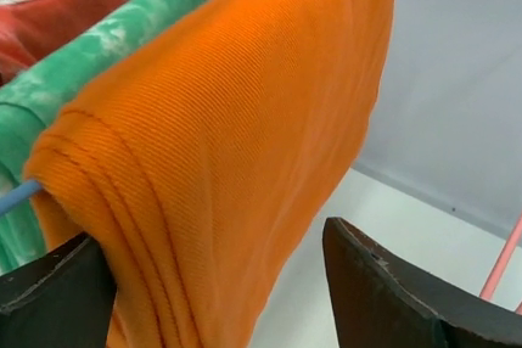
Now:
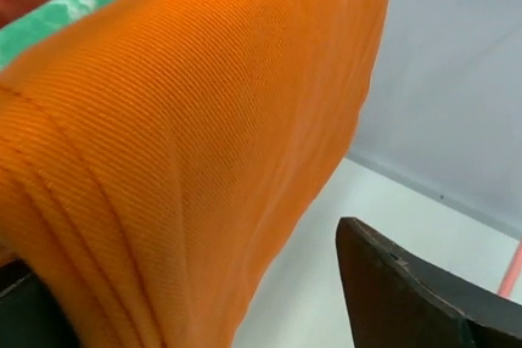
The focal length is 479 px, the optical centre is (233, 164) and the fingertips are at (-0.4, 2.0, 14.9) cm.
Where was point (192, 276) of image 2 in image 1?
[219, 261]
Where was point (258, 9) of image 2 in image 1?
[273, 38]
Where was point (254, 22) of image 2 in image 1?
[270, 49]
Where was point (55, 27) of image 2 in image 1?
[91, 57]
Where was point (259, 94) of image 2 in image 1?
[274, 108]
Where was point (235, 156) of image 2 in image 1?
[255, 160]
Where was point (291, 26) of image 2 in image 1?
[301, 48]
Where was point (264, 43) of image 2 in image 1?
[278, 65]
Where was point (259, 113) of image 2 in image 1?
[274, 124]
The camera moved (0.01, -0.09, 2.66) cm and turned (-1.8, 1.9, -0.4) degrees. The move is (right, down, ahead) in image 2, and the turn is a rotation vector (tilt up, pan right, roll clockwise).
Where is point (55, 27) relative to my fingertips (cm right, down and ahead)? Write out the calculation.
Same point in image 1: (91, 57)
Lens distortion: small
With the camera's turn undone = (91, 57) rotated by (1.8, -1.9, 0.4) degrees = (73, 39)
Shift in x = 73 - 55 = 18 px
Pixels from centre = 73 - 233 = -160 px
Depth = (focal length × move right - pixels from centre × move ahead) / shift = (479 × 0.01 - (-160) × 2.66) / 18 = (4.79 - (-425.6)) / 18 = 430.39 / 18 = 23.9 cm
Right of the camera = (x - centre x) × depth / focal length = (55 - 233) × 23.9 / 479 = -8.9 cm
Down from the camera = (y - centre y) × depth / focal length = (27 - 164) × 23.9 / 479 = -6.8 cm
From the fingertips = (right, down, depth) - fingertips = (-8.9, -6.8, 23.9) - (-0.4, 2.0, 14.9) = (-8.5, -8.8, 9.0) cm
Would closing now pinch that exact spot? no
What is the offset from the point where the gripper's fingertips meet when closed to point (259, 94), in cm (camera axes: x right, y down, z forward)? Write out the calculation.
Same point in image 1: (274, 108)
Lens distortion: small
With the camera's turn undone = (274, 108) rotated by (1.8, -1.9, 0.4) degrees = (259, 93)
Shift in y = 93 - 94 = -1 px, too small to triangulate
Depth ≈ 14.3 cm
Right of the camera = (x - centre x) × depth / focal length = (259 - 233) × 14.3 / 479 = 0.8 cm
Down from the camera = (y - centre y) × depth / focal length = (94 - 164) × 14.3 / 479 = -2.1 cm
From the fingertips = (right, down, depth) - fingertips = (0.8, -2.1, 14.3) - (-0.4, 2.0, 14.9) = (1.2, -4.1, -0.6) cm
Would closing now pinch that exact spot? no
